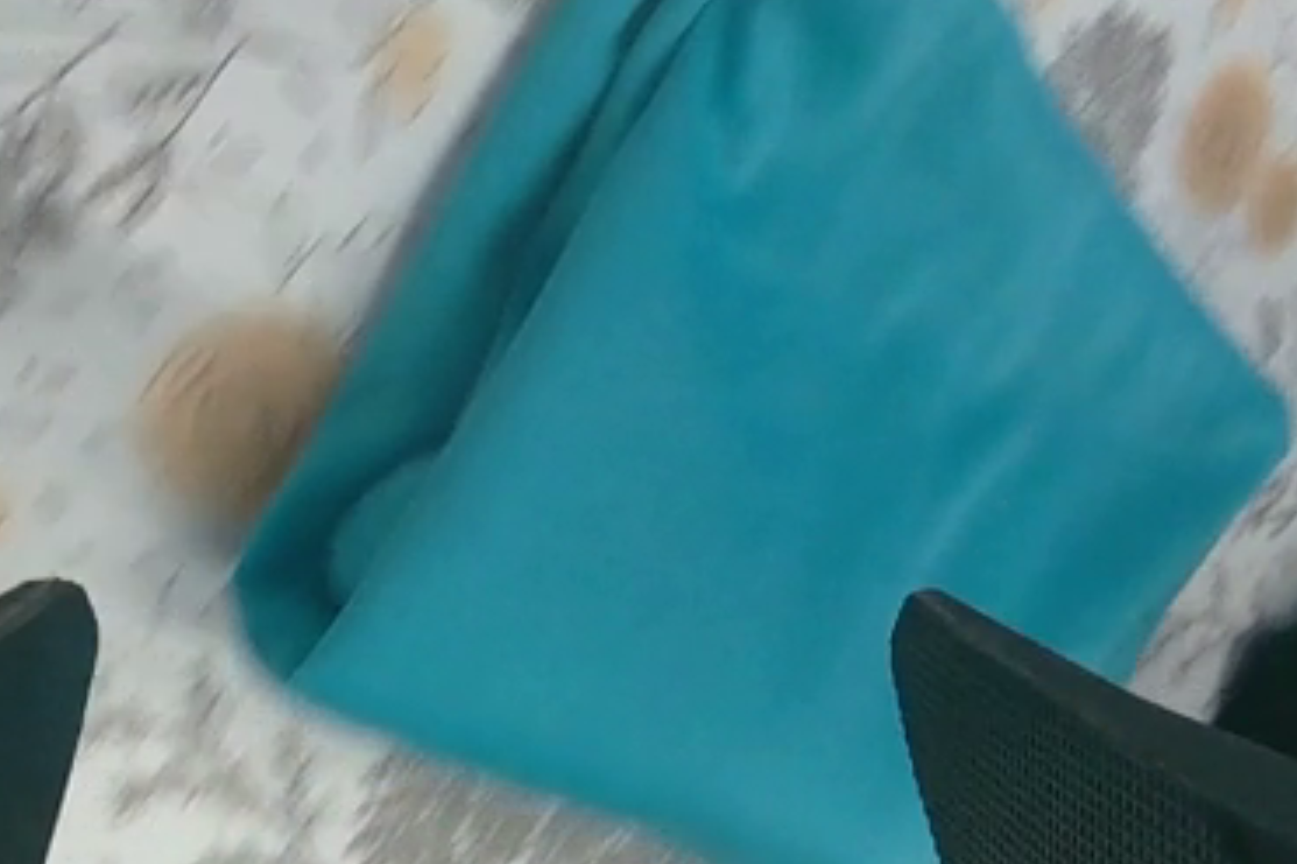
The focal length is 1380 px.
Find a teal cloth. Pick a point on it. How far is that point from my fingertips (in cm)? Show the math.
Where the fingertips would meet: pixel (480, 616), depth ~ 14.9 cm
Teal cloth: pixel (774, 330), depth ~ 26.7 cm
Ahead = object depth - fingertip depth = 26.7 - 14.9 = 11.8 cm
Right of the fingertips ~ 5.6 cm
Down from the fingertips ~ -4.1 cm
Total distance = sqrt(ahead**2 + right**2 + down**2) = sqrt(11.8**2 + 5.6**2 + (-4.1)**2) = 13.7 cm
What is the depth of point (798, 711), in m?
0.275
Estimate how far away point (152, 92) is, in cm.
21.7
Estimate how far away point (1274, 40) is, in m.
0.371
